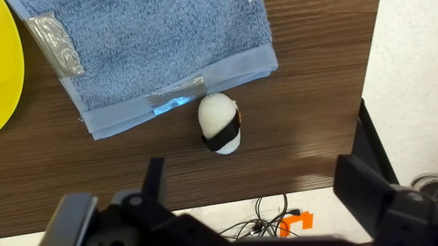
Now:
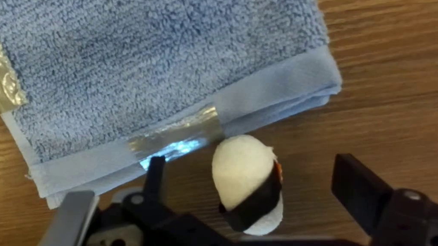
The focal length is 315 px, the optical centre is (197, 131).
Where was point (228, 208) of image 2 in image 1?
[207, 138]
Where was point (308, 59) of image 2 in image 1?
[259, 50]
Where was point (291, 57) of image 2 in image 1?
[250, 48]
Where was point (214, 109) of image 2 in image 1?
[201, 78]
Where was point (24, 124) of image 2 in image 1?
[79, 86]
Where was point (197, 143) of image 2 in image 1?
[189, 98]
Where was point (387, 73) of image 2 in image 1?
[307, 56]
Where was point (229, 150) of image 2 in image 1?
[209, 103]
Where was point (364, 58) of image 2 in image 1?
[294, 45]
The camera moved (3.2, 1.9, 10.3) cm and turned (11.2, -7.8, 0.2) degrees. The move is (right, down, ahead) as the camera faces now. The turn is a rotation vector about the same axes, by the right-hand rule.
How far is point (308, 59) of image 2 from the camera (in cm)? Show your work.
Match in image 1: (259, 50)
Lens distortion: small
Without the rotation = (259, 50) rotated by (-11.2, 7.8, -0.2) degrees = (302, 111)
Shift in y = 111 − 59 = 52 px
Pixels from centre = 111 − 131 = -20 px
Depth = (focal length × move down − pixels from centre × move ahead) ÷ shift = (315 × 1.9 − (-20) × 10.3) ÷ 52 = (598.5 − (-206)) ÷ 52 = 804.5 ÷ 52 = 15.5 cm
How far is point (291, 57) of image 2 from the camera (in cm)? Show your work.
Match in image 1: (250, 48)
Lens distortion: small
Without the rotation = (250, 48) rotated by (-11.2, 7.8, -0.2) degrees = (293, 110)
Shift in y = 110 − 57 = 53 px
Pixels from centre = 110 − 131 = -21 px
Depth = (focal length × move down − pixels from centre × move ahead) ÷ shift = (315 × 1.9 − (-21) × 10.3) ÷ 53 = (598.5 − (-216.3)) ÷ 53 = 814.8 ÷ 53 = 15.4 cm
